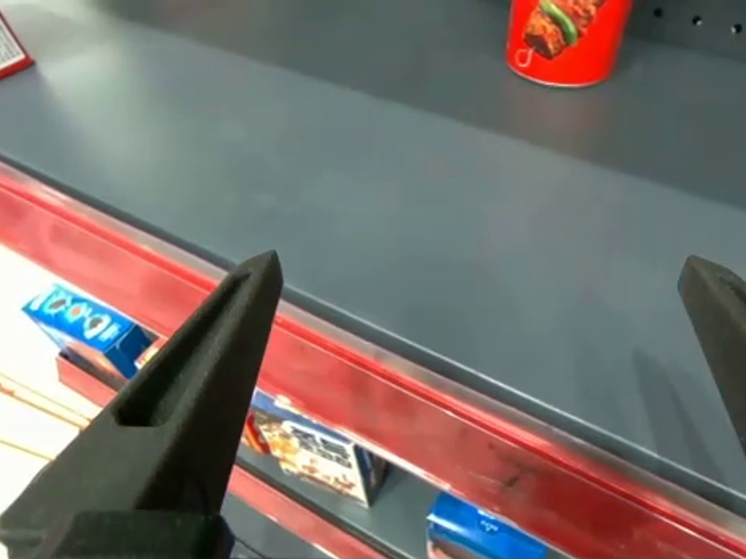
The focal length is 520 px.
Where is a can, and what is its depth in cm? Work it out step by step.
Position in the image: (565, 39)
Edge pixels: (507, 43), (619, 43)
Apparent size = 619 − 507 = 112 px
Actual size ≈ 5.4 cm
Depth = focal length × actual size ÷ apparent size = 520 × 5.4 ÷ 112 = 25.1 cm
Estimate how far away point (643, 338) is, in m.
0.170
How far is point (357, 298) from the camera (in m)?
0.181
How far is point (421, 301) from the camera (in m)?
0.180
